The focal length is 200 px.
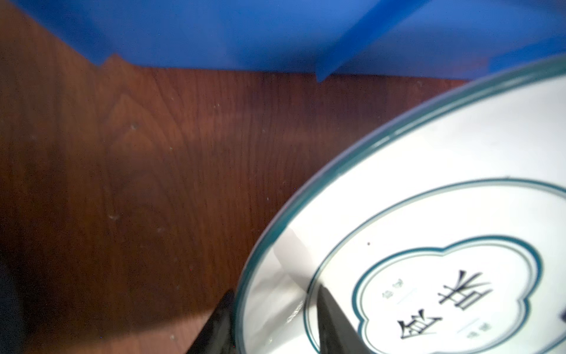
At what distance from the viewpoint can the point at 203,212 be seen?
0.354 feet

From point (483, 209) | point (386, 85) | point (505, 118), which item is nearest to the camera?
point (505, 118)

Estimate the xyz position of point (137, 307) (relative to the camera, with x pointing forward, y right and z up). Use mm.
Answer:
(101, -72, -59)

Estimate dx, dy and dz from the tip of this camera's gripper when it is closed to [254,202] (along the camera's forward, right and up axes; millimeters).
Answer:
(22, -13, 40)

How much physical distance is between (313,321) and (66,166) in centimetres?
13.2

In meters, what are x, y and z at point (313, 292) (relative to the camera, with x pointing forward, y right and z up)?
(0.093, 0.016, -0.048)

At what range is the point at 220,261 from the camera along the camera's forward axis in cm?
11.3

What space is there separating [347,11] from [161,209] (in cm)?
11.0

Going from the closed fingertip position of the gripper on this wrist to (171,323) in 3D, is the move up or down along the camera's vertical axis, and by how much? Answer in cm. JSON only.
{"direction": "down", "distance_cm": 2.0}

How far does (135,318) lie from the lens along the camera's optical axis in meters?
0.101

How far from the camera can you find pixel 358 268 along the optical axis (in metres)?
0.090

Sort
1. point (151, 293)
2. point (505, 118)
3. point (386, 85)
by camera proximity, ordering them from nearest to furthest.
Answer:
1. point (505, 118)
2. point (151, 293)
3. point (386, 85)

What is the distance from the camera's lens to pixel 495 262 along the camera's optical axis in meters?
0.095

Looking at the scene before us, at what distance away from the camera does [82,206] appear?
3.58 inches

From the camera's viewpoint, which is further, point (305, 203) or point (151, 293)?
point (151, 293)

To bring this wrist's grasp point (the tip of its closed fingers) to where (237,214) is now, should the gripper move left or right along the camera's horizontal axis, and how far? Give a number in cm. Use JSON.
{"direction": "left", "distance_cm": 2.3}

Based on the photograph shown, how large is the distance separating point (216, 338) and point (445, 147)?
9.6cm

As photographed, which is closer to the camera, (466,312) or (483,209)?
(483,209)

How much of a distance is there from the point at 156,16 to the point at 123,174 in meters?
0.066

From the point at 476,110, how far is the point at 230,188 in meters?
0.103

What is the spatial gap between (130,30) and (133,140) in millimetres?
45

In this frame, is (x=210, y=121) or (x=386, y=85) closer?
(x=210, y=121)

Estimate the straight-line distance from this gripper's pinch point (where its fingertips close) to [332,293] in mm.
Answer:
27

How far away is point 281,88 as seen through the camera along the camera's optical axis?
0.379 feet

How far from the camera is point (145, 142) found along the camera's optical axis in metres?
0.097

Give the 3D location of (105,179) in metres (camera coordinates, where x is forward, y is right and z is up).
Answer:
(0.093, -0.081, 0.002)

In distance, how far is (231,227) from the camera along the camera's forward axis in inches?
4.45
